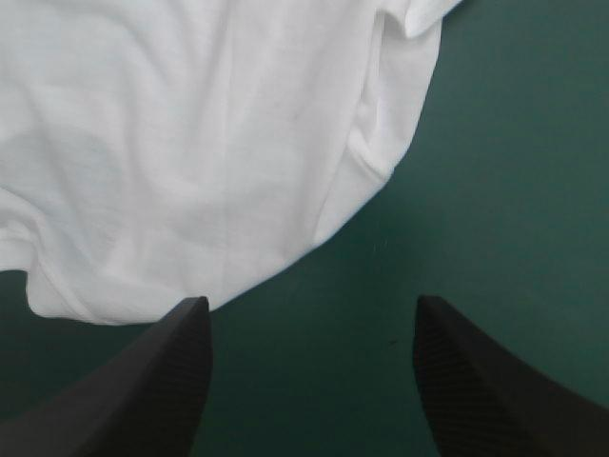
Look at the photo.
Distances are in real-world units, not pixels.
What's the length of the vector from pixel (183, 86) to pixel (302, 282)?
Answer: about 12.9 centimetres
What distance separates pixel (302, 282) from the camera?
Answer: about 26.8 centimetres
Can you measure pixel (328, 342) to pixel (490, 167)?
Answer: about 13.2 centimetres
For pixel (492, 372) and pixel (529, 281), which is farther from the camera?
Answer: pixel (529, 281)
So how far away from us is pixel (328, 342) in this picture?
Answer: about 26.9 centimetres
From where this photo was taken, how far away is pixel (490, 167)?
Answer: about 25.3 centimetres
